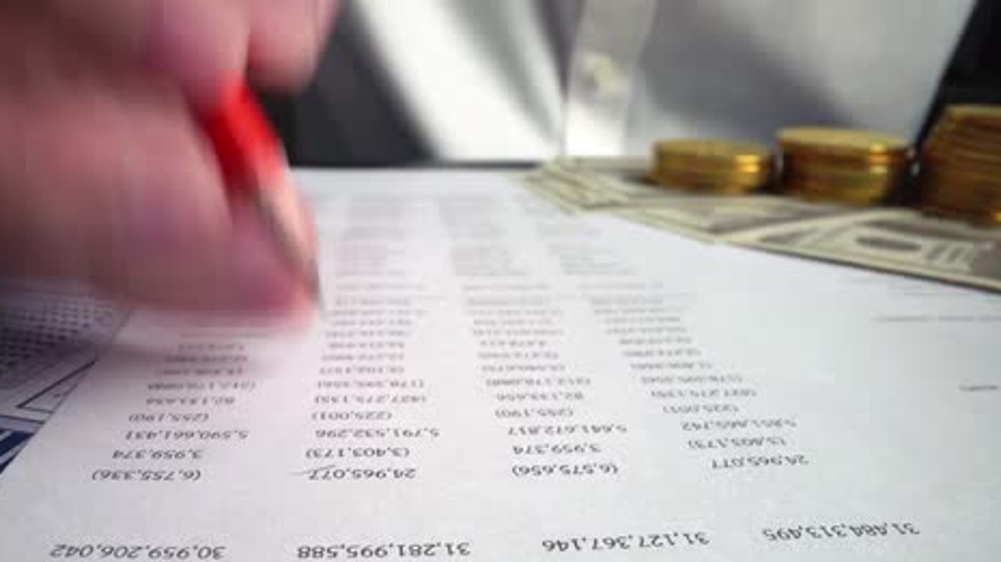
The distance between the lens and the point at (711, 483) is 16.3cm.
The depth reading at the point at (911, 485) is 16.4cm.
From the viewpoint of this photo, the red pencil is 17.8cm away.
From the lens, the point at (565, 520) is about 15.4cm away.
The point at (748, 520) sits 15.5cm from the camera.
